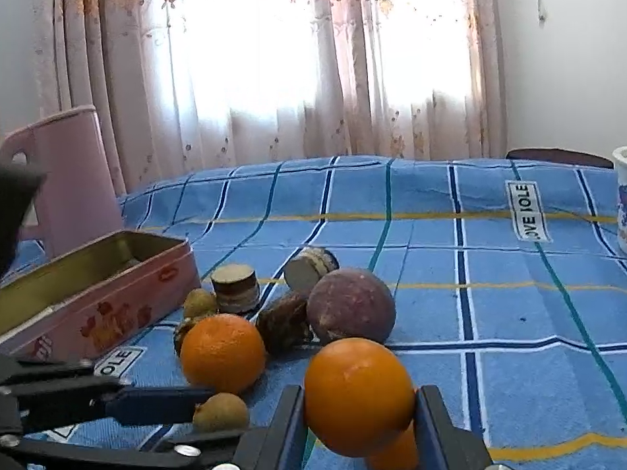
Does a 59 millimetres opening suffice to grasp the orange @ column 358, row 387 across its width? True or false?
true
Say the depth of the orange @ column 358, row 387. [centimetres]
about 10.9 centimetres
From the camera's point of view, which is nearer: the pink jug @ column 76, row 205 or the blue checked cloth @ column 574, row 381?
the blue checked cloth
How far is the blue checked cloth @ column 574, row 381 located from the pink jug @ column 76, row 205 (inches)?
about 24.2 inches
